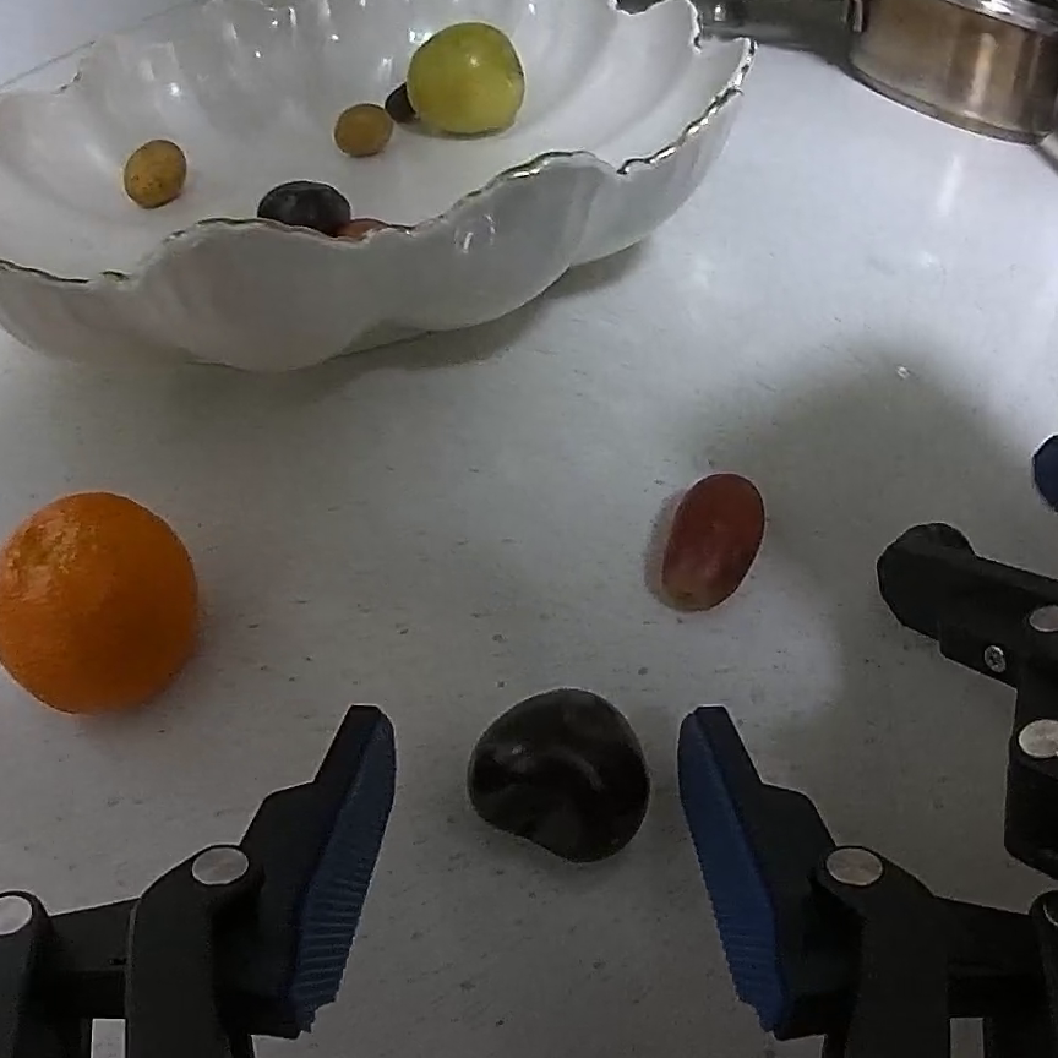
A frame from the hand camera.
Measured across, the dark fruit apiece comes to 3 centimeters.
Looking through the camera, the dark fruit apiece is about 11 centimeters away.
